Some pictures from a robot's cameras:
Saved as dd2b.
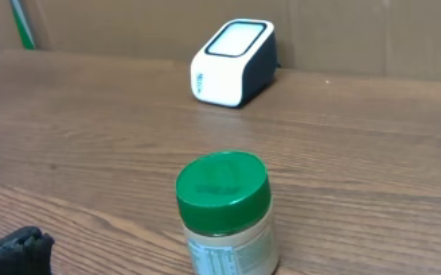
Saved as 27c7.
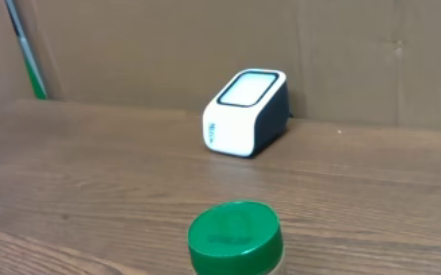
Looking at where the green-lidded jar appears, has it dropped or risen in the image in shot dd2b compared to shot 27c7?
Risen.

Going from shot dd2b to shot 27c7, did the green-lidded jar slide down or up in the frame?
Down.

